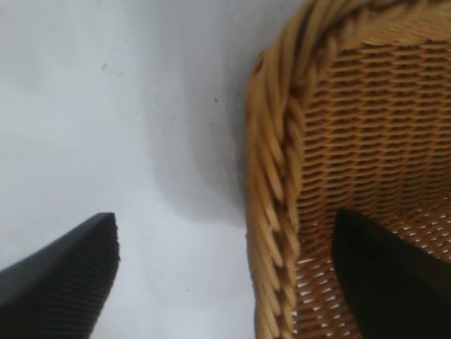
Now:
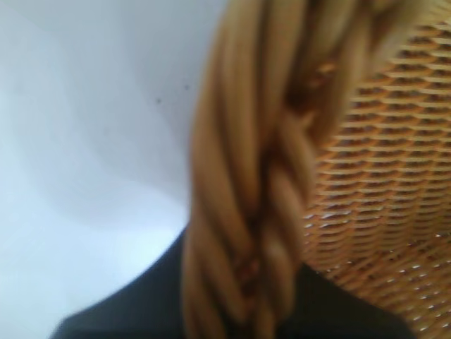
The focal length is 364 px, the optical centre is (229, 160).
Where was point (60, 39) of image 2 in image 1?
[154, 49]
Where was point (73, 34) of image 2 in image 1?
[164, 48]
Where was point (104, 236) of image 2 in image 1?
[148, 212]
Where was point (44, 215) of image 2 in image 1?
[108, 186]
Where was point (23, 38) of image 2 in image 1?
[129, 45]
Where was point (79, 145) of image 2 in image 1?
[147, 132]
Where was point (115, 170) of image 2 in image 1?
[169, 156]
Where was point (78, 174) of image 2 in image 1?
[141, 156]
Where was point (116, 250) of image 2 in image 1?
[155, 226]
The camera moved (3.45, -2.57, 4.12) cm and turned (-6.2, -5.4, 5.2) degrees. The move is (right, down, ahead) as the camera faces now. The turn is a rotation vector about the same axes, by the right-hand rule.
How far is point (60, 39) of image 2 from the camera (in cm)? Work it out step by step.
Same point in image 1: (154, 49)
Lens distortion: small
Without the rotation = (154, 49) rotated by (6.2, 5.4, -5.2) degrees = (175, 13)
Disparity in x = 175 - 60 = 115 px
Pixels from centre = 175 - 229 = -54 px
Depth = (focal length * move right - pixels from centre * move ahead) / disparity = (364 * 3.45 - (-54) * 4.12) / 115 = (1255.8 - (-222.48)) / 115 = 1478.28 / 115 = 12.9 cm
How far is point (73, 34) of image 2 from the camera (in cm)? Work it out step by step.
Same point in image 1: (164, 48)
Lens distortion: small
Without the rotation = (164, 48) rotated by (6.2, 5.4, -5.2) degrees = (185, 10)
Disparity in x = 185 - 73 = 112 px
Pixels from centre = 185 - 229 = -44 px
Depth = (focal length * move right - pixels from centre * move ahead) / disparity = (364 * 3.45 - (-44) * 4.12) / 112 = (1255.8 - (-181.28)) / 112 = 1437.08 / 112 = 12.8 cm
